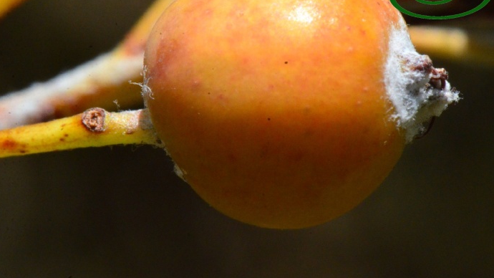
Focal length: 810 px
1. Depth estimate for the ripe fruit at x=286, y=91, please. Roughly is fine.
3 centimetres.
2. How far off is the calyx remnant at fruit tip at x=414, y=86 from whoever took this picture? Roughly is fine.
4 centimetres.
